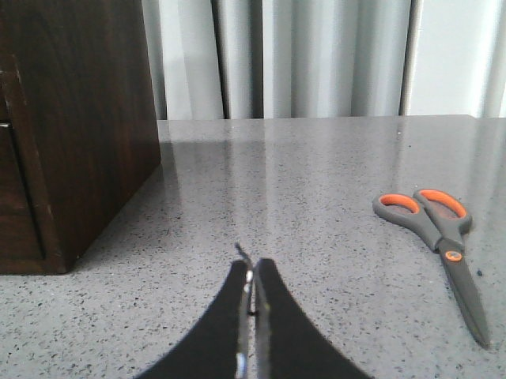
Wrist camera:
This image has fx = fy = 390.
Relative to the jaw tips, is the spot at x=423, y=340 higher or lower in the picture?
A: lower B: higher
A
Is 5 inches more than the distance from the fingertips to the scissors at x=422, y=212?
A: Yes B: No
B
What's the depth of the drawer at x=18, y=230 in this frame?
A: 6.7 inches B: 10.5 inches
B
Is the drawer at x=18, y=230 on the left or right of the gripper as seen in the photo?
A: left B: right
A
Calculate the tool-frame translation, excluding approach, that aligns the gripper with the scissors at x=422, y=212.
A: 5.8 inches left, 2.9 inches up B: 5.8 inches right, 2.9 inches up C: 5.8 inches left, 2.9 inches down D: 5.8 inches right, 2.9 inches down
D
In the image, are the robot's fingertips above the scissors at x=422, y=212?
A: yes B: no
B
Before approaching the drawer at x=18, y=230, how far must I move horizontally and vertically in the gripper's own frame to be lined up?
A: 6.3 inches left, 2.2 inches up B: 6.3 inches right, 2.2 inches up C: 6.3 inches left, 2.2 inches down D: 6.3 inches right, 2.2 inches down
C
